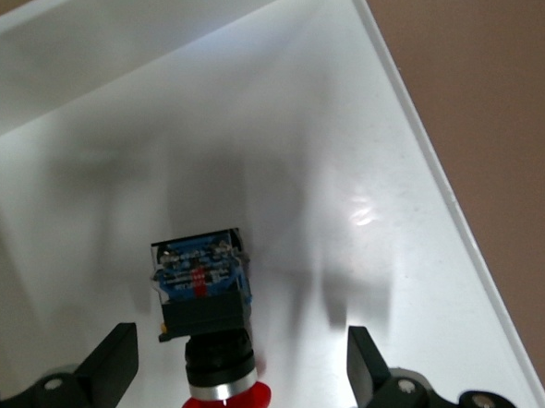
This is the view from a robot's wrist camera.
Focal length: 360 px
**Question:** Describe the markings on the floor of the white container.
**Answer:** Blurry grey shadows and shiny highlights

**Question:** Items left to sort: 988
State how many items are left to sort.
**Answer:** There are 988 items left to sort.

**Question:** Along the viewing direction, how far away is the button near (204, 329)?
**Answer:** About 14.0 cm

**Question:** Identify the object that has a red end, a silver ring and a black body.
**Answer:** It looks like an industrial push-button switch.

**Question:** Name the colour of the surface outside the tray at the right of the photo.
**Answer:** The surface outside the tray is brown.

